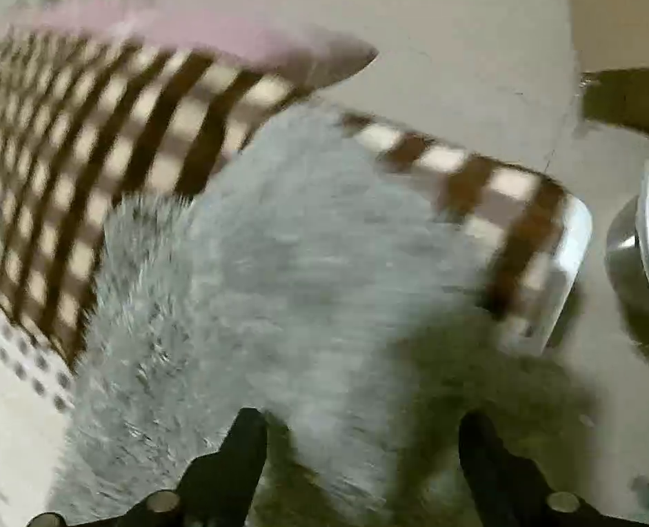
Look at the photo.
[request] Report the depth value at the spot at pixel [204, 521].
[reply] 68 mm
[request] How far is the spot at pixel [170, 513] from me, looking through this camera?
[reply] 67 mm
[request] How far is the spot at pixel [512, 497] from where the picture was taken?
[reply] 68 mm
[request] Calculate the distance from the spot at pixel [204, 521] to the spot at pixel [512, 497].
[reply] 61 mm
[request] Depth of the spot at pixel [208, 526] from the viewer?
[reply] 67 mm
[request] Estimate how far the spot at pixel [529, 495] lies from the spot at pixel [183, 508] in the physical scene.
[reply] 69 mm
